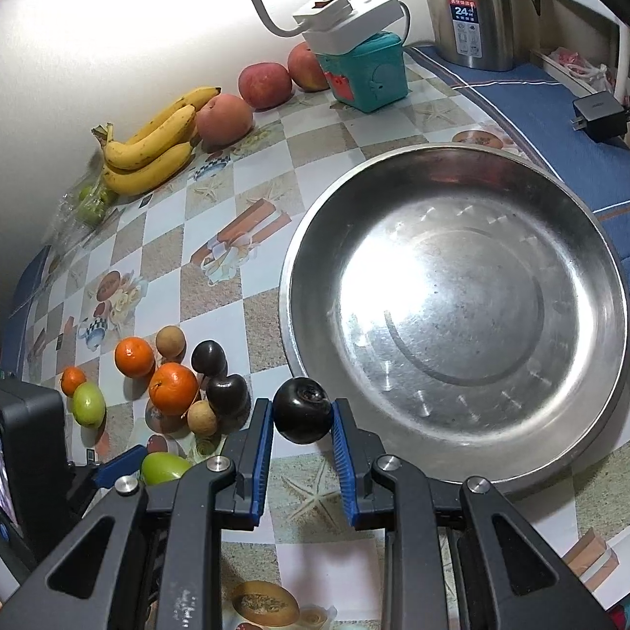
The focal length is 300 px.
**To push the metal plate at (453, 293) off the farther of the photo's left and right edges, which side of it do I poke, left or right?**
right

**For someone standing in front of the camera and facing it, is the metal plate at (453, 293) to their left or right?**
left

